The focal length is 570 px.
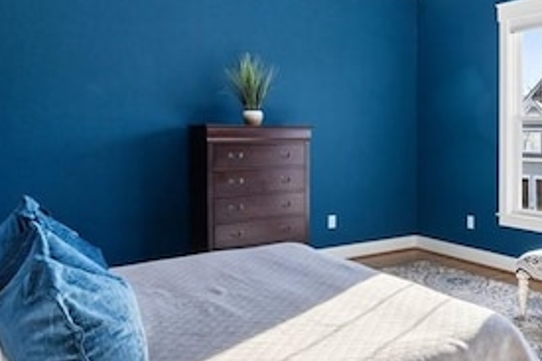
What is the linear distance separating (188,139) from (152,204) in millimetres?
543

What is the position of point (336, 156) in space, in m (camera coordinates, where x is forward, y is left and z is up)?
(5.14, -0.61, 0.22)

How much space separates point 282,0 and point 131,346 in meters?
3.92

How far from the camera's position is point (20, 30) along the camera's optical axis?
13.6 feet

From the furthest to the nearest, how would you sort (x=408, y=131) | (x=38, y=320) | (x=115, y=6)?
(x=408, y=131), (x=115, y=6), (x=38, y=320)

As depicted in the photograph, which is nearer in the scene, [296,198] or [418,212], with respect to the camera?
[296,198]

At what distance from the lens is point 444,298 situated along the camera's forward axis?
2.10 metres

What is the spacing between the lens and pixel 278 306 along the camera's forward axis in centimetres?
216

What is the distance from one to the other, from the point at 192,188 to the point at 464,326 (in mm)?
3100

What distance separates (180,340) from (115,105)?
2823mm

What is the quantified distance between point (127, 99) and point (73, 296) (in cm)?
323

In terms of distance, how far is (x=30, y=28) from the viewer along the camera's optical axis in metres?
4.17

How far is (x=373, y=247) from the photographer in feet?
17.3

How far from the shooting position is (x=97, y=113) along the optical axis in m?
4.38

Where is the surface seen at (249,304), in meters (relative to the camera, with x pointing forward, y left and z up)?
(2.20, 0.05, -0.44)

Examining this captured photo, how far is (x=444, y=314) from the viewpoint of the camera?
76.7 inches

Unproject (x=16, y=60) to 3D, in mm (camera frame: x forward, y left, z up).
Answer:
(4160, 1592, 813)

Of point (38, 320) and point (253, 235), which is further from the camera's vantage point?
point (253, 235)

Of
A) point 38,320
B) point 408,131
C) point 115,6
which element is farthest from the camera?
point 408,131

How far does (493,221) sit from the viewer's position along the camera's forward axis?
4532 mm

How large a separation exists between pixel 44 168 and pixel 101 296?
3.06 meters

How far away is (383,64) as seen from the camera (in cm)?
522

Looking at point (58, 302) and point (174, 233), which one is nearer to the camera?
point (58, 302)
